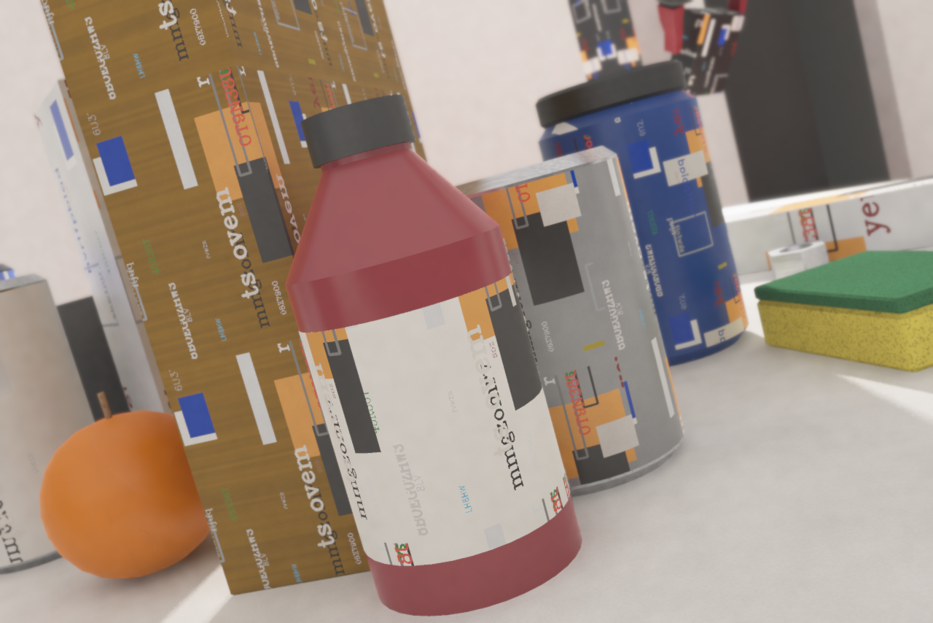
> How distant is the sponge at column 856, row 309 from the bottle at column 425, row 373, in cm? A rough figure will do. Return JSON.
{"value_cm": 21}
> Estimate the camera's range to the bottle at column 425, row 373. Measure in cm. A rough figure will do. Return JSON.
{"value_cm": 24}
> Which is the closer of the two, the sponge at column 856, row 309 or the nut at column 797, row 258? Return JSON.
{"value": "sponge"}
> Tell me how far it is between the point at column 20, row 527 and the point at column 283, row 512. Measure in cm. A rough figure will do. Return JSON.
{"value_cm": 17}
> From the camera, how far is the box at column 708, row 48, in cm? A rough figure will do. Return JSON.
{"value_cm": 92}
